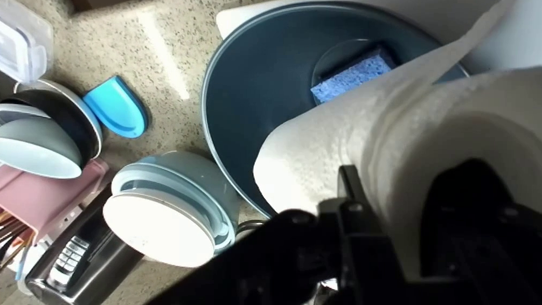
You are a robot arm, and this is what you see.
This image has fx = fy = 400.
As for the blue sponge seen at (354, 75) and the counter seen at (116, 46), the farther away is the counter.
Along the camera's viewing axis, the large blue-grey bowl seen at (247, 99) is 0.440 metres out.
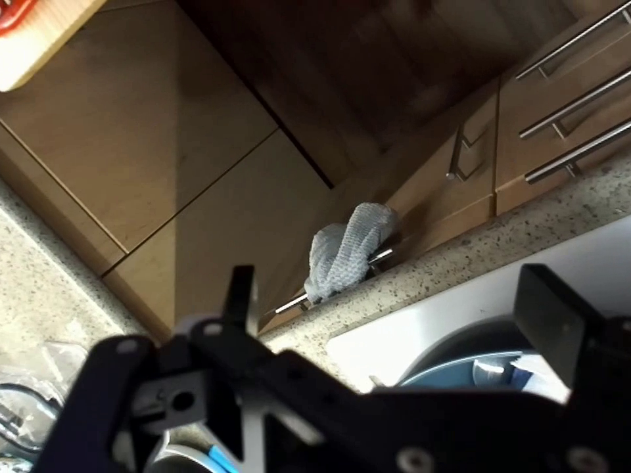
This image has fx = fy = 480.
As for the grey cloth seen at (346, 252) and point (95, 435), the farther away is the grey cloth seen at (346, 252).
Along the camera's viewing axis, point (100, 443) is 0.080 metres out.
